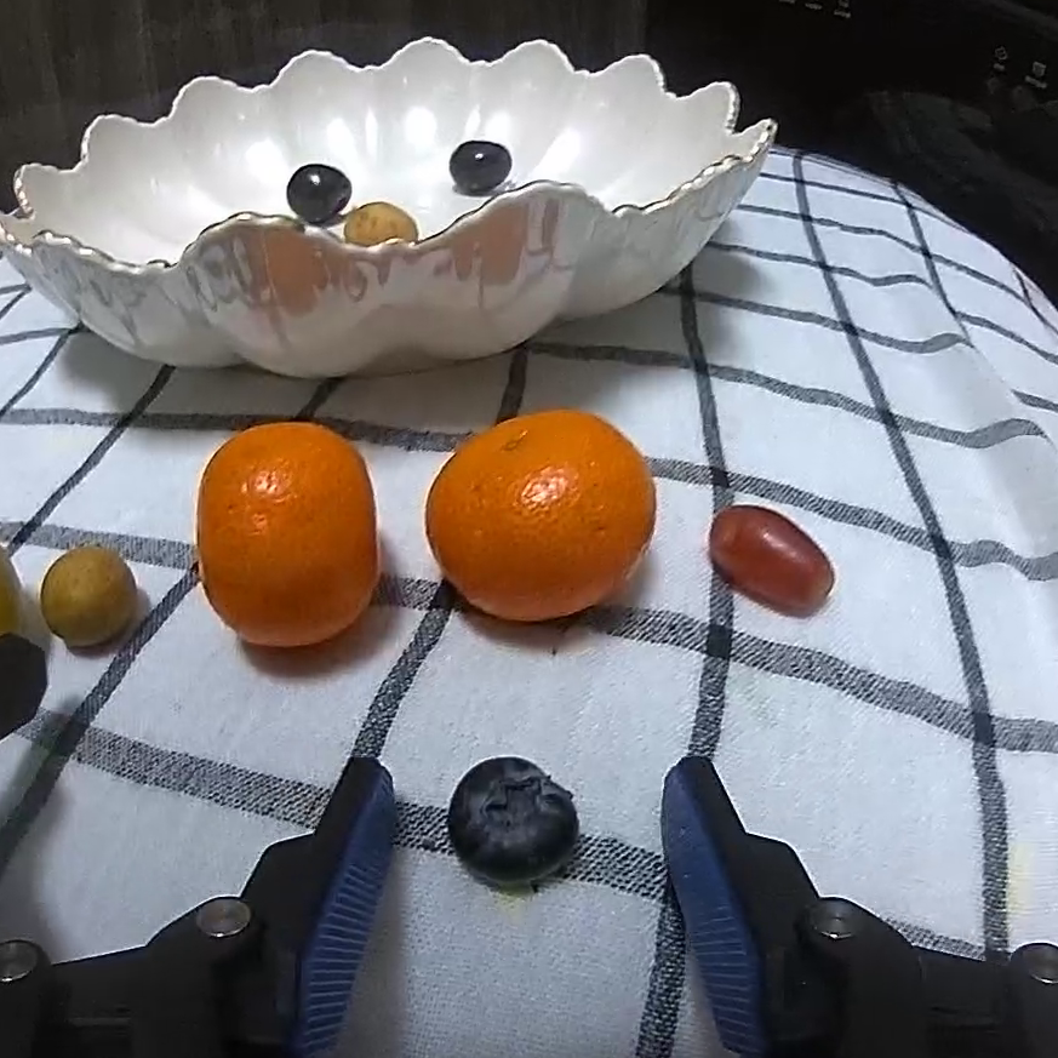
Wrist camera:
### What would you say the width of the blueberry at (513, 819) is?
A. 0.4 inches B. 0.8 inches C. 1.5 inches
B

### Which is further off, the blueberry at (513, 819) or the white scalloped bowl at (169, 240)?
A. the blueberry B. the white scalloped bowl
B

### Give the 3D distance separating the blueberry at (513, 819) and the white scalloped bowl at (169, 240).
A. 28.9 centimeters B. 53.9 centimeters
A

